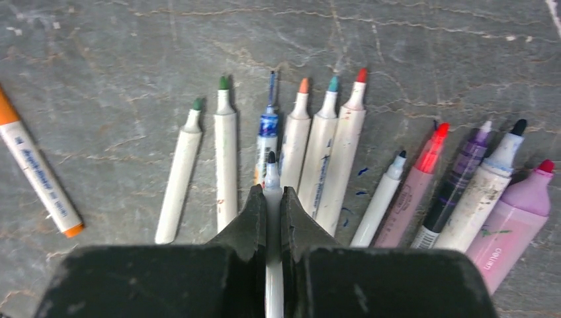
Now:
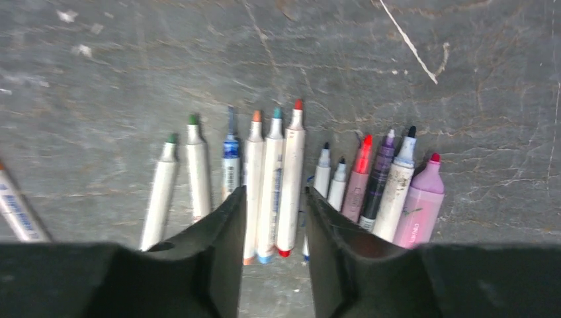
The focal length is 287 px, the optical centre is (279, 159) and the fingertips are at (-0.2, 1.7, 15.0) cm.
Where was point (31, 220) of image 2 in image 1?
[50, 178]
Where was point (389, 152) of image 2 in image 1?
[478, 151]
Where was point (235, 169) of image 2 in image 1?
[271, 150]
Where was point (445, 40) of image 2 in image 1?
out of view
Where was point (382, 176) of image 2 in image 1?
[462, 182]
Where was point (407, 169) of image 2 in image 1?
[502, 179]
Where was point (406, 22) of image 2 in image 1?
out of view
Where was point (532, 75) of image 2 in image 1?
out of view
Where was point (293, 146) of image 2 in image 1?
[348, 129]
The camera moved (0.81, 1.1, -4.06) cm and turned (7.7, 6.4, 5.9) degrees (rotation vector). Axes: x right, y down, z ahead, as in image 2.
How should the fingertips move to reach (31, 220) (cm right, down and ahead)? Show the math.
Same point in image 1: (50, 178)
Lens distortion: small
With the camera's turn undone = (50, 178) rotated by (-7.7, -6.4, -5.9) degrees = (-9, 250)
Shift in x = -9 - 31 = -40 px
Pixels from centre = -9 - 279 = -288 px
Depth = (focal length × move right - pixels from centre × move ahead) / shift = (287 × 0.81 - (-288) × (-4.06)) / (-40) = (232.47 - 1169.28) / (-40) = -936.81 / (-40) = 23.4 cm
Right of the camera ≈ -20.4 cm
Down from the camera ≈ 5.0 cm
From the fingertips = (right, down, depth) - fingertips = (-20.4, 5.0, 23.4) - (-0.2, 1.7, 15.0) = (-20.2, 3.3, 8.4) cm
Between the fingers? no
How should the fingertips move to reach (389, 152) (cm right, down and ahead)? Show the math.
Same point in image 1: (478, 151)
Lens distortion: small
With the camera's turn undone = (478, 151) rotated by (-7.7, -6.4, -5.9) degrees = (434, 171)
Shift in x = 434 - 389 = 45 px
Pixels from centre = 434 - 279 = 155 px
Depth = (focal length × move right - pixels from centre × move ahead) / shift = (287 × 0.81 - 155 × (-4.06)) / 45 = (232.47 - (-629.3)) / 45 = 861.77 / 45 = 19.2 cm
Right of the camera = (x - centre x) × depth / focal length = (389 - 279) × 19.2 / 287 = 7.4 cm
Down from the camera = (y - centre y) × depth / focal length = (152 - 159) × 19.2 / 287 = -0.5 cm
From the fingertips = (right, down, depth) - fingertips = (7.4, -0.5, 19.2) - (-0.2, 1.7, 15.0) = (7.6, -2.2, 4.2) cm
Between the fingers? no
